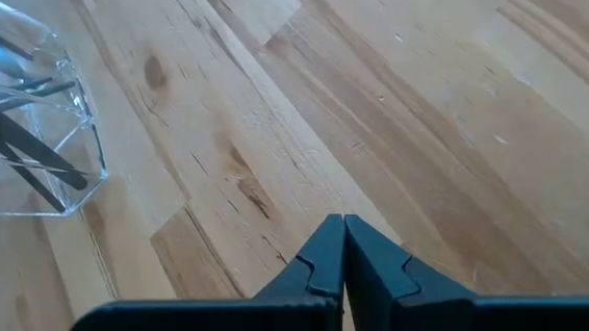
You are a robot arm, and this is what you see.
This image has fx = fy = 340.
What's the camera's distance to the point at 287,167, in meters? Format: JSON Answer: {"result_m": 0.195}
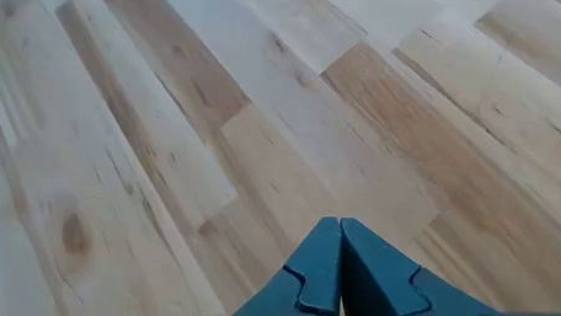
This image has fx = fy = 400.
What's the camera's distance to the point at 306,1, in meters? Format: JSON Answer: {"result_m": 0.294}
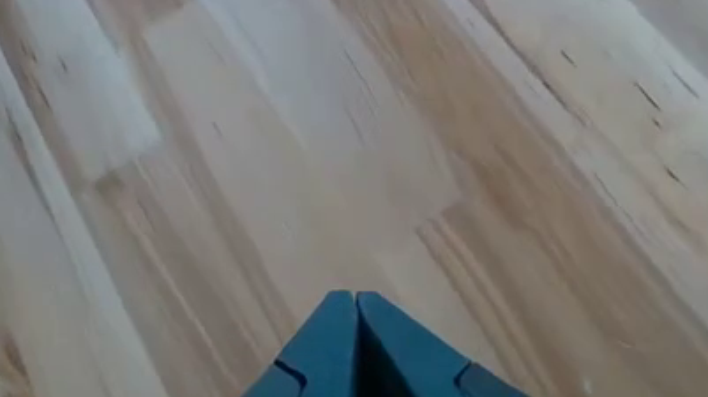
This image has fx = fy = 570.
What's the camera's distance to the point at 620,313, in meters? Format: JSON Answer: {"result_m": 0.196}
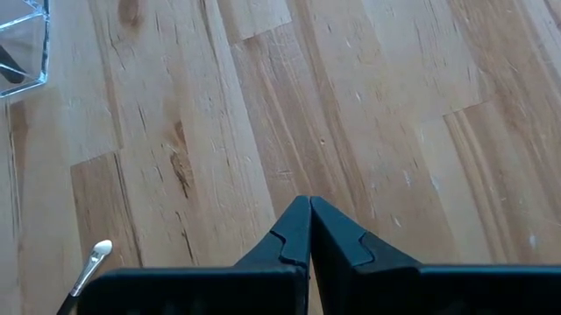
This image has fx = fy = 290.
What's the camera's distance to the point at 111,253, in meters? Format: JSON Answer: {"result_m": 0.183}
